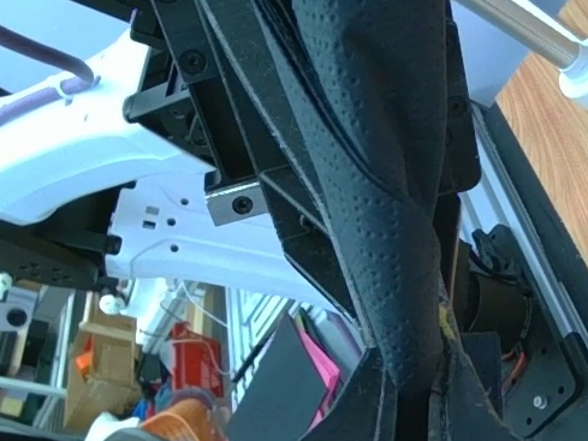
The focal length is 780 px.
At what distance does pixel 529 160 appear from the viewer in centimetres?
71.2

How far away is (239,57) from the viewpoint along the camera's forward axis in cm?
17.6

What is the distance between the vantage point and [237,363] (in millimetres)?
1234

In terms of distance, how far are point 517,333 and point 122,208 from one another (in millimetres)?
325

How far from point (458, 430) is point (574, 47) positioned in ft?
1.953

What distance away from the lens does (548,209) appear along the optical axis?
2.175 ft

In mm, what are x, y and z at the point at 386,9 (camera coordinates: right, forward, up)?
(12, 99, 27)

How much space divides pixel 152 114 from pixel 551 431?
39.7cm

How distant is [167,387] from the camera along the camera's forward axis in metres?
3.677

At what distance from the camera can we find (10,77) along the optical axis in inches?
31.78

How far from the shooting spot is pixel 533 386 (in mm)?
598

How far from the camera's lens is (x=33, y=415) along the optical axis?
15.354 feet

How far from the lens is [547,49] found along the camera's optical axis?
61.7cm

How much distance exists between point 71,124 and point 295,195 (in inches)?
9.35

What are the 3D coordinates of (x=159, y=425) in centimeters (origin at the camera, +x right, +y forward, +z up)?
(-47.3, 284.9, -74.3)

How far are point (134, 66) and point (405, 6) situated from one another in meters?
0.297

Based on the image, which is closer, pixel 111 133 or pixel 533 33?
pixel 111 133

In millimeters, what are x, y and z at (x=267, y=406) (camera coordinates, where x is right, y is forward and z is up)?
(-31, 1013, -243)

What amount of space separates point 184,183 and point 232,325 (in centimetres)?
78.3
